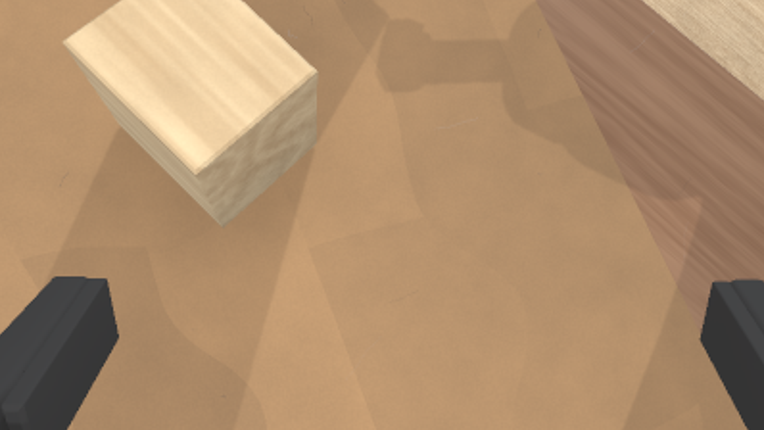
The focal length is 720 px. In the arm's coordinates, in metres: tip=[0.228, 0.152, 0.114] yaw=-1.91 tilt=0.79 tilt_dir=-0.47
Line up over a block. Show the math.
Block: pixel (202, 85)
Spot straight below the gripper: (356, 361)
Offset right in the image ~ -0.046 m
Offset up in the image ~ 0.067 m
Image right, in the arm's axes = (cos(yaw), sin(yaw)) = (cos(-1.91), sin(-1.91)) = (-0.333, -0.943)
Image up, in the arm's axes = (-sin(yaw), cos(yaw)) = (0.943, -0.333)
Move = offset right * image right + offset up * image up = -0.046 * (-0.333, -0.943) + 0.067 * (0.943, -0.333) = (0.078, 0.021) m
Target = tip + move = (0.228, 0.152) + (0.078, 0.021) = (0.306, 0.173) m
Length of the move = sqrt(0.078**2 + 0.021**2) = 0.081 m
Lined up before the move (within 0.02 m)? 0.081 >= 0.02, so no
